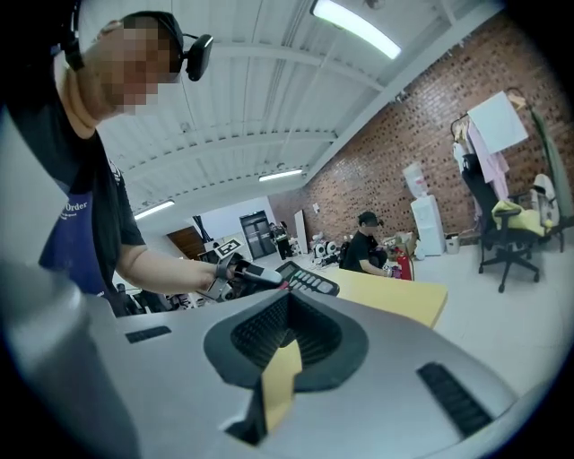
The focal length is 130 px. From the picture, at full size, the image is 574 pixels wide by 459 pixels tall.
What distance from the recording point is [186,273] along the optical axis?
0.771 ft

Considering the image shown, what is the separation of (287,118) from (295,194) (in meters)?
3.730

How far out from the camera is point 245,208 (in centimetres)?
679.6

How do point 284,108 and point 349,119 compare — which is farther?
point 349,119

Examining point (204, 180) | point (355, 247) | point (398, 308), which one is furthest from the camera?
point (204, 180)

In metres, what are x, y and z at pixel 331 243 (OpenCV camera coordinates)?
(1.270, 0.576, 3.933)

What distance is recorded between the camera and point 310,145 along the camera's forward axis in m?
3.115

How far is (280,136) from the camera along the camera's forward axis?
2363mm

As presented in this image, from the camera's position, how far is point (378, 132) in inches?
74.03

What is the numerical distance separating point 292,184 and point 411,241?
12.516ft

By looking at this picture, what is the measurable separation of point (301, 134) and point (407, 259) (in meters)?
2.816

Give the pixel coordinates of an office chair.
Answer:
(511, 228)

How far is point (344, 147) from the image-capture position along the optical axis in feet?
8.929

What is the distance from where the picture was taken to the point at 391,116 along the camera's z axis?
1541mm

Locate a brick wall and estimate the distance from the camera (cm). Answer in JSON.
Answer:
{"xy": [395, 151], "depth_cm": 177.0}

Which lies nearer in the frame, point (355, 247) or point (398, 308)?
point (398, 308)

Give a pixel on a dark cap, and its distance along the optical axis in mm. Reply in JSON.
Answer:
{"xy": [368, 218], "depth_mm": 1447}

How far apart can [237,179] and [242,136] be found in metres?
1.662

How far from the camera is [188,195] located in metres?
3.187

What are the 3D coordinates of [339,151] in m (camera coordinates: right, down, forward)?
(1.205, -1.750, 2.903)
